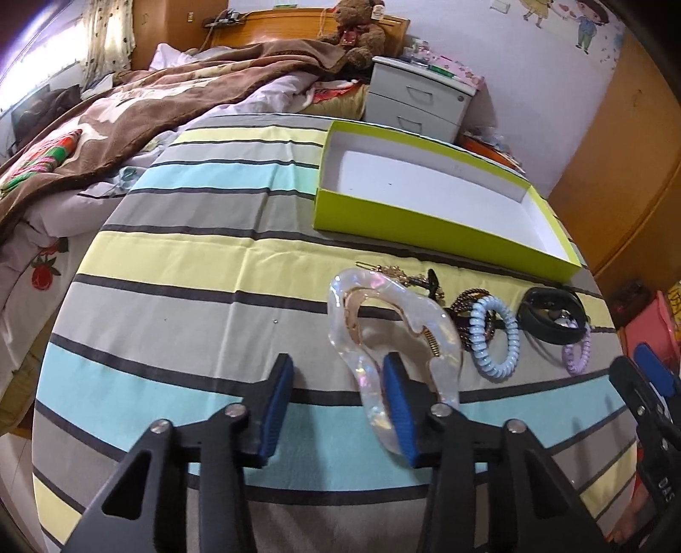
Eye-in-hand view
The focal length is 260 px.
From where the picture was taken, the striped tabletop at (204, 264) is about 0.152 m away.
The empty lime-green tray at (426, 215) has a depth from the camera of 0.160 m.
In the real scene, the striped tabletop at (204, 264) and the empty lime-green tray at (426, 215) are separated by 0.147 m, point to point.
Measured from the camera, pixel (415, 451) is 0.064 m away.
